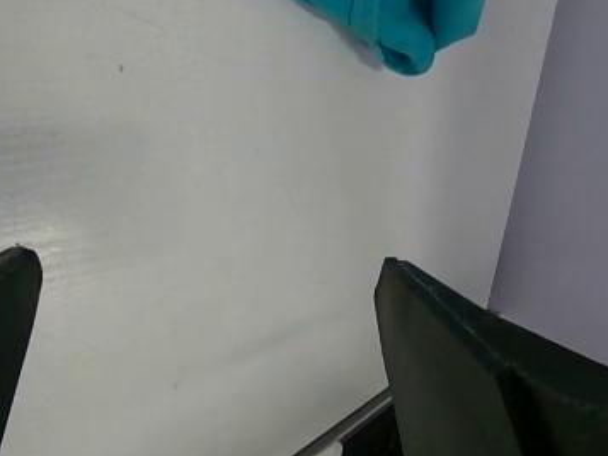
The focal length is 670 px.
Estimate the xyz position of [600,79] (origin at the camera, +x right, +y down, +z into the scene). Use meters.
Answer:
(0.325, -0.165, 0.764)

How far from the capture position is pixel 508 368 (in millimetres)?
88

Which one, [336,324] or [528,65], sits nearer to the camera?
[336,324]

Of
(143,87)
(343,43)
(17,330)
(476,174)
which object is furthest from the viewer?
(476,174)

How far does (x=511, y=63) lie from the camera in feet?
2.200

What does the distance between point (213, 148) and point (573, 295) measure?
62.0 cm

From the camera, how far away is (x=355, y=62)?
0.423 metres

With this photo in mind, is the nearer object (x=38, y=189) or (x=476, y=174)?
(x=38, y=189)

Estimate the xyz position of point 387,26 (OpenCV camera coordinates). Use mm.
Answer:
(45, -111, 369)

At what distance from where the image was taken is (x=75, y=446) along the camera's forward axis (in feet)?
1.017

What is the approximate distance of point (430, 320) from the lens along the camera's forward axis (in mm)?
112

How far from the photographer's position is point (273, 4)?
0.340 m

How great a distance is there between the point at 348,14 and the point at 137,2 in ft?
0.403

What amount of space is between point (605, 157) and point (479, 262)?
0.608ft

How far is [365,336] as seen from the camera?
0.553 meters

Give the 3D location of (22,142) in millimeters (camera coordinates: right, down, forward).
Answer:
(-105, -32, 240)

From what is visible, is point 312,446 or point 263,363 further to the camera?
point 312,446

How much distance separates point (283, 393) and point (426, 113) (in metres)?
0.242

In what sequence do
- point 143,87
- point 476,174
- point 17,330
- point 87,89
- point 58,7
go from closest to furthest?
point 17,330, point 58,7, point 87,89, point 143,87, point 476,174

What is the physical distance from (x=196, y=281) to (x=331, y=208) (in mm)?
129

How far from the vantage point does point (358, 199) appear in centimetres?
47.9

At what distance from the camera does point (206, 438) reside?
40.2 cm

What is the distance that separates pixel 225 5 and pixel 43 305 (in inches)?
6.31
